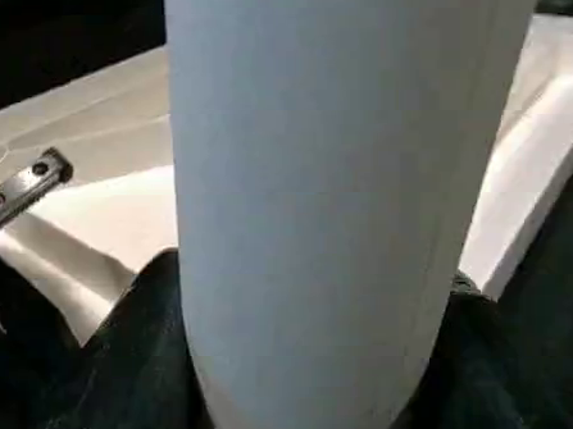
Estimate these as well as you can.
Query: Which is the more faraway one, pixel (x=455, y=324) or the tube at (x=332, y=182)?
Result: pixel (x=455, y=324)
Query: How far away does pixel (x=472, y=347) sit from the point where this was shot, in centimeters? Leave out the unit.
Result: 6.8
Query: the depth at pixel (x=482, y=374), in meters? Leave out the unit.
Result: 0.064
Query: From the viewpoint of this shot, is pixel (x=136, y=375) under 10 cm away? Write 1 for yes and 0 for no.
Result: 1
